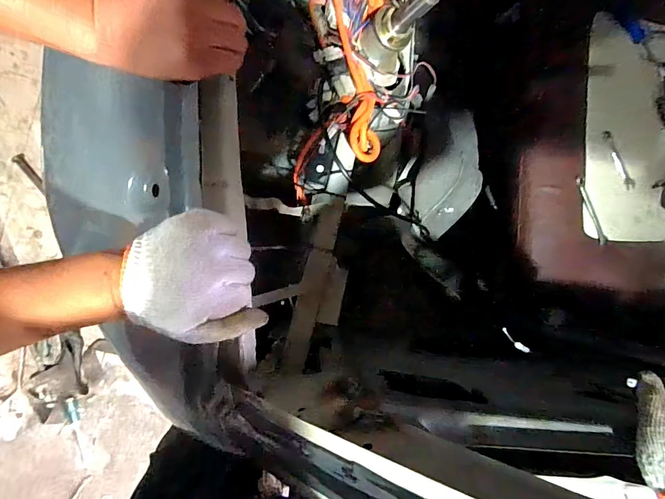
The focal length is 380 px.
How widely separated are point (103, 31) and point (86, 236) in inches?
9.66

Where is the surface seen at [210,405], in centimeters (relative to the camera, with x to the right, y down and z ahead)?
(-11.1, 14.5, 35.9)

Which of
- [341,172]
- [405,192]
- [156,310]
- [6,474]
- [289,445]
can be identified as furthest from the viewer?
[6,474]

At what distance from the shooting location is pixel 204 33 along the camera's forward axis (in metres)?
0.341

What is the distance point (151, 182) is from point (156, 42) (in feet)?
0.413

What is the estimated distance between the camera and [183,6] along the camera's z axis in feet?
1.041

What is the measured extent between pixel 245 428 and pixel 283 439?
49mm

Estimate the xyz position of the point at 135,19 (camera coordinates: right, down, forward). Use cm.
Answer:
(-16.0, -19.0, 32.5)

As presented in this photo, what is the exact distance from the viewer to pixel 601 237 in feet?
2.553

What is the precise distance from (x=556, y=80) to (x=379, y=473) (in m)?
0.937

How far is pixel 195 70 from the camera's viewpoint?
34.1cm

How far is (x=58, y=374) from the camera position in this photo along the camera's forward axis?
1.336 metres

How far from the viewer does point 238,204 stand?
0.390 metres

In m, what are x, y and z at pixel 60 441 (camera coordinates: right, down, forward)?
(-0.926, 0.658, 1.376)

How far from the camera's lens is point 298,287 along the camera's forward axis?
52.4cm

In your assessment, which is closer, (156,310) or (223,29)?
(156,310)

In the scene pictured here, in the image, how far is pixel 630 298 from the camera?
0.769m

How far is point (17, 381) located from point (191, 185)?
4.697 feet

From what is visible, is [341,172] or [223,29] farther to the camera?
[341,172]

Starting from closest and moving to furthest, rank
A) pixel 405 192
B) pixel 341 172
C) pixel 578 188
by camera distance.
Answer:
pixel 341 172, pixel 578 188, pixel 405 192

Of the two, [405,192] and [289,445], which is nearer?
[289,445]

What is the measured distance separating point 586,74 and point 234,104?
77.9 cm

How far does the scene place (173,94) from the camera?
0.368m
